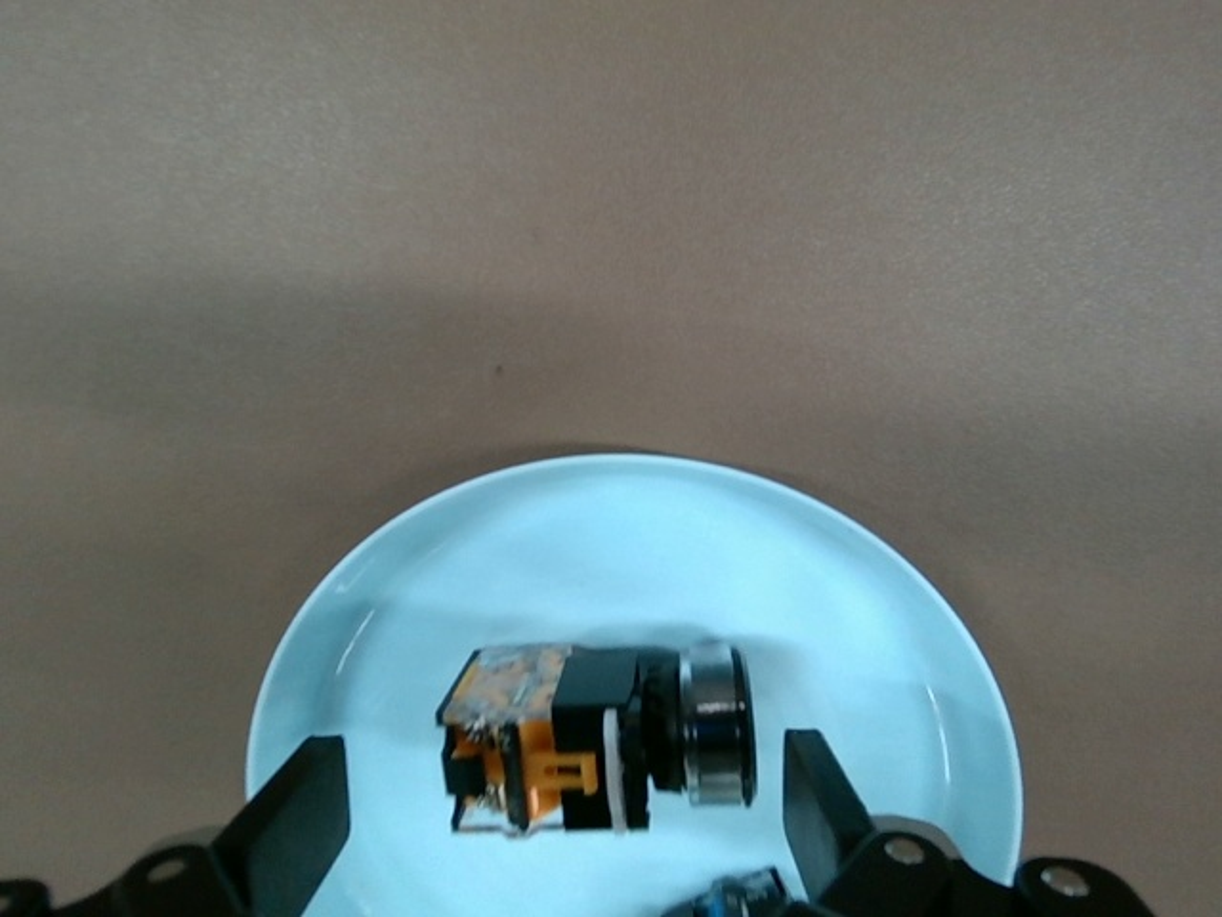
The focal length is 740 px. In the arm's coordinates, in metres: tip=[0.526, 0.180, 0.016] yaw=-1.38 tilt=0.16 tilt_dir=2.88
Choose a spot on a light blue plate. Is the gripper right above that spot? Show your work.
Light blue plate: pixel (575, 554)
Spot straight below the gripper: (570, 746)
Offset right in the image ≈ -0.001 m
Offset up in the image ≈ 0.036 m
Image right, in the arm's axes = (cos(yaw), sin(yaw)) = (cos(-1.38), sin(-1.38)) = (0.190, -0.982)
Image up, in the arm's axes = (-sin(yaw), cos(yaw)) = (0.982, 0.190)
Move = offset right × image right + offset up × image up = -0.001 × (0.190, -0.982) + 0.036 × (0.982, 0.190) = (0.035, 0.008) m
Target = tip + move = (0.526, 0.180) + (0.035, 0.008) = (0.561, 0.188) m
Distance to move = √(0.035² + 0.008²) = 0.036 m
Lined up (within 0.02 m)? 0.036 ≥ 0.02, so no
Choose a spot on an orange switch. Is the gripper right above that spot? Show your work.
Orange switch: pixel (594, 742)
Spot straight below the gripper: (570, 746)
Offset right in the image ≈ 0.007 m
Offset up in the image ≈ 0.009 m
Image right, in the arm's axes = (cos(yaw), sin(yaw)) = (cos(-1.38), sin(-1.38)) = (0.190, -0.982)
Image up, in the arm's axes = (-sin(yaw), cos(yaw)) = (0.982, 0.190)
Move = offset right × image right + offset up × image up = 0.007 × (0.190, -0.982) + 0.009 × (0.982, 0.190) = (0.010, -0.005) m
Target = tip + move = (0.526, 0.180) + (0.010, -0.005) = (0.536, 0.175) m
Distance to move = √(0.010² + (-0.005)²) = 0.011 m
Lined up (within 0.02 m)? 0.011 < 0.02, so yes
